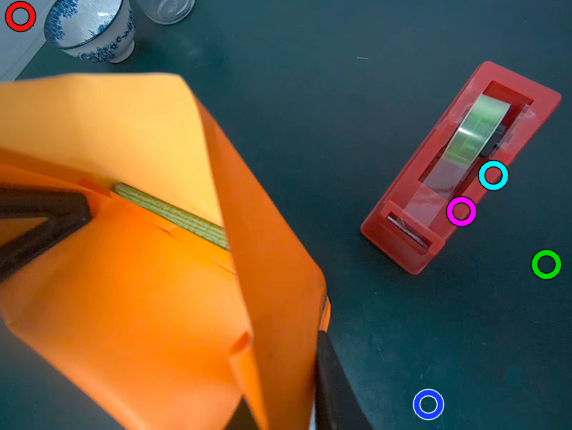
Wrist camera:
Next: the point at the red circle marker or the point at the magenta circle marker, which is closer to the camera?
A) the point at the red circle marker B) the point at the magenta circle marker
B)
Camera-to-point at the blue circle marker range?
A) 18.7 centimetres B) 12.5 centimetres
A)
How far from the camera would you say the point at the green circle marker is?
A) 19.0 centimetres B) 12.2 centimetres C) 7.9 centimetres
A)
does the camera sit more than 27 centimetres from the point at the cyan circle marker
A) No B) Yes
A)
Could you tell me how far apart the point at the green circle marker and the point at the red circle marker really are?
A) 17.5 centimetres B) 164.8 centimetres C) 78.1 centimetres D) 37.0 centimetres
C)
